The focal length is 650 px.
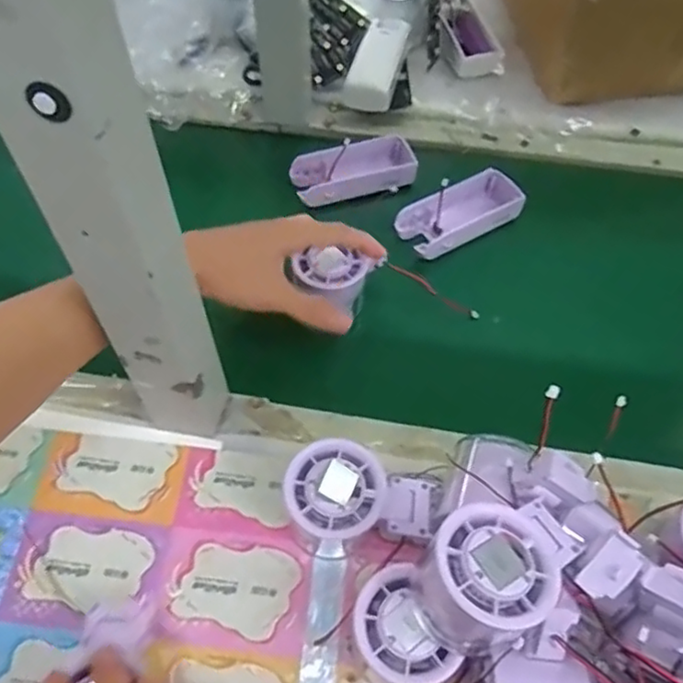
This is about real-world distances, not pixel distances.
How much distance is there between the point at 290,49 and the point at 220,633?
0.47m

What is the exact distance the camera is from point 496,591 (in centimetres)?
28.5

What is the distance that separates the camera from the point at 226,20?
0.66m

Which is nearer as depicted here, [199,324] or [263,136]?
[199,324]

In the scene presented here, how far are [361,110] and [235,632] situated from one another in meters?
0.47

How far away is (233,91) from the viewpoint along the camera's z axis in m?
0.65

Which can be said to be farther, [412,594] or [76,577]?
[76,577]

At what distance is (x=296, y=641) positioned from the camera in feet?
1.22

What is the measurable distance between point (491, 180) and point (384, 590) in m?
0.38

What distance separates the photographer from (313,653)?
368mm

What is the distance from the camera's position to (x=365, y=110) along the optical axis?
2.036 ft

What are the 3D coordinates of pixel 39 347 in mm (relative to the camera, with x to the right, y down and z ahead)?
(-156, 3, 330)

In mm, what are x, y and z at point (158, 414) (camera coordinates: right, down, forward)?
(-124, 49, 433)

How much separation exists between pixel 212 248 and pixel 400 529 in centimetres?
21.2

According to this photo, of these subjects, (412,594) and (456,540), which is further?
(412,594)

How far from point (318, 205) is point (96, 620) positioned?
37.1cm

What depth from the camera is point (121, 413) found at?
453 millimetres

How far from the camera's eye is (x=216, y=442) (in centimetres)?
43.1

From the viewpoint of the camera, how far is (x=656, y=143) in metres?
0.62

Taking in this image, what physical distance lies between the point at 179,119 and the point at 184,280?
355 millimetres

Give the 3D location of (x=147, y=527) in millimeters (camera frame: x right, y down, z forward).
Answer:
(-122, 117, 401)

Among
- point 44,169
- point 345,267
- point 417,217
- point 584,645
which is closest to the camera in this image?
point 44,169

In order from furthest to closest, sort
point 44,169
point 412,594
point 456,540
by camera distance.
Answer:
point 412,594
point 456,540
point 44,169
